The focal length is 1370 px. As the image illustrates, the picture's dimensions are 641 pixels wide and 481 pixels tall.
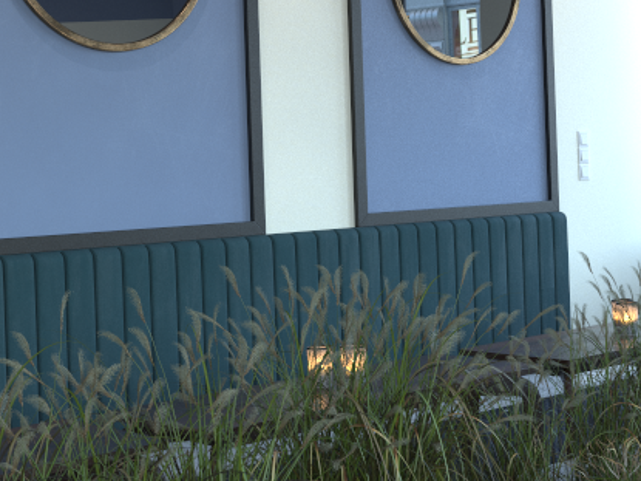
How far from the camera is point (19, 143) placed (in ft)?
15.6

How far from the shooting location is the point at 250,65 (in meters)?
5.33

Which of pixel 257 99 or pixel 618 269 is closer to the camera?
pixel 257 99

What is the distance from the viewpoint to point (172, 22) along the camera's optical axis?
510 centimetres

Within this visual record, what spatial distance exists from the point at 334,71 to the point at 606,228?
1.93m

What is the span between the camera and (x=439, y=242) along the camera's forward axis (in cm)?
594

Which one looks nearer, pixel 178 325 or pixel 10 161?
pixel 10 161

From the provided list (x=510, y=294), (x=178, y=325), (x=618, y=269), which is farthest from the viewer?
(x=618, y=269)

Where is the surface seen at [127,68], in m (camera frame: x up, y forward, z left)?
(0.62, 5.01, 0.69)

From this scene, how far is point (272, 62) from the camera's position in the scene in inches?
214

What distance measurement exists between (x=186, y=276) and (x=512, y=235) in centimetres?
179

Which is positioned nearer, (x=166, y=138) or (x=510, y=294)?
(x=166, y=138)

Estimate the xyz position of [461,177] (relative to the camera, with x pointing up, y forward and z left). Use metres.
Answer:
(0.28, 6.13, -0.63)

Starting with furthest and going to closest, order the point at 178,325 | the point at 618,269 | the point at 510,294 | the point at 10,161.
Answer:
the point at 618,269
the point at 510,294
the point at 178,325
the point at 10,161

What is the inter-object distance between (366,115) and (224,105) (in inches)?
28.8

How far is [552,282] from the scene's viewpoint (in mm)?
6428

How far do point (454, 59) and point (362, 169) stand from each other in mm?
745

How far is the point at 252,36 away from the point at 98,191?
0.89 meters

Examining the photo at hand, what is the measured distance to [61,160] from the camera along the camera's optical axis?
15.9 feet

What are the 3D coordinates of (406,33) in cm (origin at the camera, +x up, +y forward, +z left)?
(90, 590, -37)

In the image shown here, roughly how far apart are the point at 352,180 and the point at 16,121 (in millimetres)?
1527

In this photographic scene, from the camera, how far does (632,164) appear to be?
6.95 metres

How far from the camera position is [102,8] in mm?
4919
